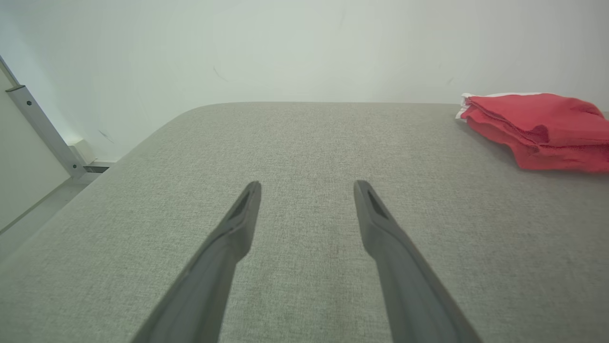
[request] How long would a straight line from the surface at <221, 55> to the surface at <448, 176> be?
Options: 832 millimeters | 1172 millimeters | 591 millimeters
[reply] 591 millimeters
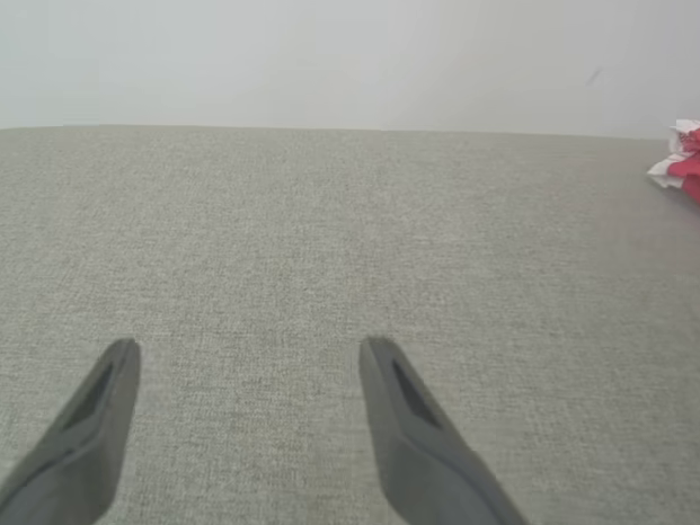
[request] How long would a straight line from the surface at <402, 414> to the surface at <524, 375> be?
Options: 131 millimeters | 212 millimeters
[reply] 131 millimeters
